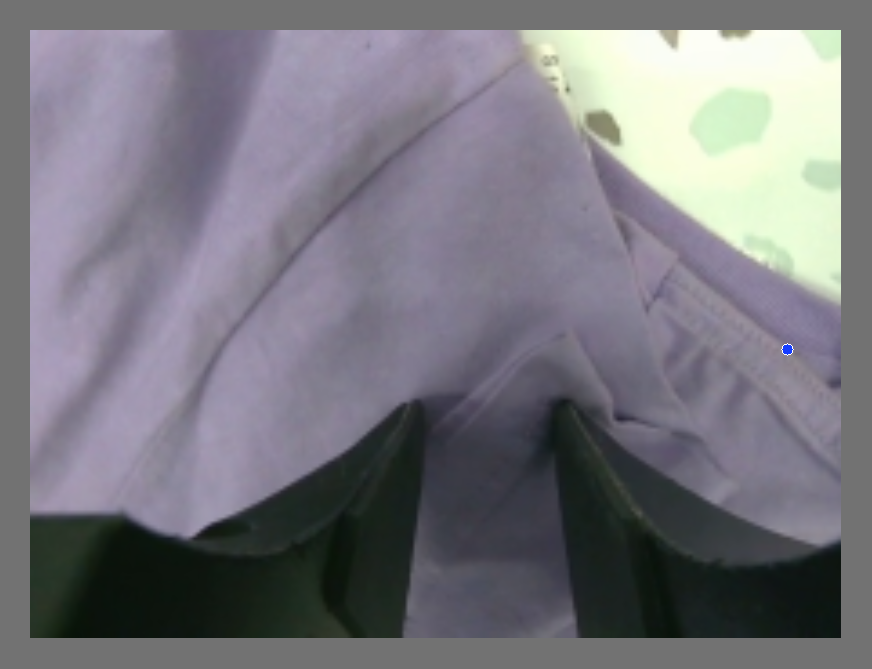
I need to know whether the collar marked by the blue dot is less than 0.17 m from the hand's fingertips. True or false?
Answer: true
